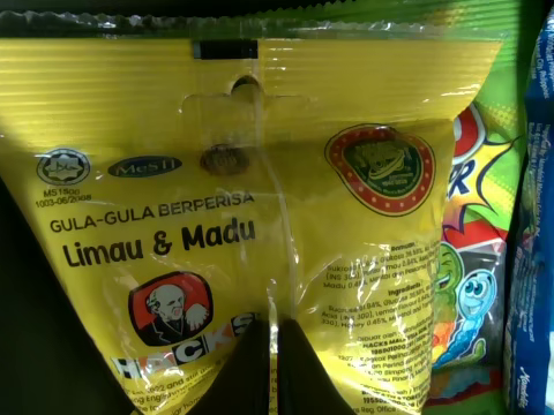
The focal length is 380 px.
Depth estimate for the spot at pixel (238, 40), please. (in centimetres) Leave out the unit.
7.9
Depth estimate for the spot at pixel (522, 229), please. (in centimetres) Leave out the unit.
12.8
Depth estimate for the spot at pixel (238, 231), please. (in centimetres) Leave out the unit.
8.2
Depth estimate for the spot at pixel (441, 111), please. (in centimetres) Leave out the unit.
9.9
Depth estimate for the spot at pixel (434, 108), please. (in centimetres) Leave out the unit.
9.8
Depth estimate for the spot at pixel (230, 104), please. (in centimetres) Leave out the unit.
8.5
